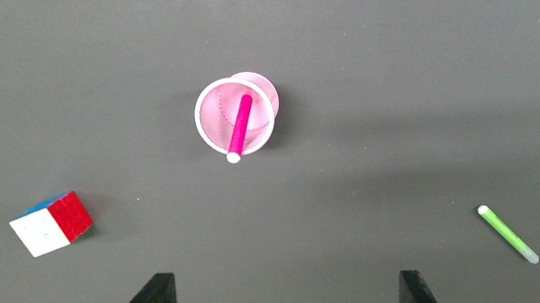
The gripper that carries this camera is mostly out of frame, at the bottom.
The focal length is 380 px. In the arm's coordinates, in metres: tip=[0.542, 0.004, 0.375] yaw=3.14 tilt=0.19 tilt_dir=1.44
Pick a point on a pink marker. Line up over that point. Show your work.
Pink marker: pixel (235, 152)
Going straight down, the gripper lands at: (312, 122)
Error right in the picture: about -0.083 m
Error up in the picture: about -0.010 m
Picture right, in the arm's axes = (cos(yaw), sin(yaw)) = (cos(3.14), sin(3.14)) = (-1.000, 0.002)
Picture up, in the arm's axes = (-sin(yaw), cos(yaw)) = (-0.002, -1.000)
Move = error right * picture right + error up * picture up = -0.083 * (-1.000, 0.002) + (-0.010) * (-0.002, -1.000) = (0.083, 0.010) m
New position = tip + move = (0.542, 0.004) + (0.083, 0.010) = (0.625, 0.014) m
Length of the move = sqrt(0.083^2 + 0.010^2) = 0.084 m
Lined up before moving (within 0.02 m)? 0.084 >= 0.02, so no
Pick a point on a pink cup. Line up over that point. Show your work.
Pink cup: pixel (217, 106)
Going straight down, the gripper lands at: (312, 122)
Error right in the picture: about -0.125 m
Error up in the picture: about 0.028 m
Picture right, in the arm's axes = (cos(yaw), sin(yaw)) = (cos(3.14), sin(3.14)) = (-1.000, 0.002)
Picture up, in the arm's axes = (-sin(yaw), cos(yaw)) = (-0.002, -1.000)
Move = error right * picture right + error up * picture up = -0.125 * (-1.000, 0.002) + 0.028 * (-0.002, -1.000) = (0.125, -0.028) m
New position = tip + move = (0.542, 0.004) + (0.125, -0.028) = (0.667, -0.024) m
Length of the move = sqrt(0.125^2 + (-0.028)^2) = 0.128 m
Lined up before moving (within 0.02 m)? 0.128 >= 0.02, so no
